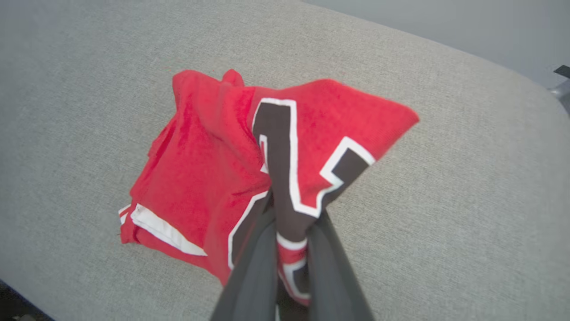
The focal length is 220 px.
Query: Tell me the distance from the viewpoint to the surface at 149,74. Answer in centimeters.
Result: 26.4 cm
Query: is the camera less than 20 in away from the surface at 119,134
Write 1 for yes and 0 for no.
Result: 1
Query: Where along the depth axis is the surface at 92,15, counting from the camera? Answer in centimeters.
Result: 30.8 cm
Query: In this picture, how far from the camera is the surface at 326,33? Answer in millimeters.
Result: 305 mm
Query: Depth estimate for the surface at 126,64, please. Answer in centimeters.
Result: 27.1 cm
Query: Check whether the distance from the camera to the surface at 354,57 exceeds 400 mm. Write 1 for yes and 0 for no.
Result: 0
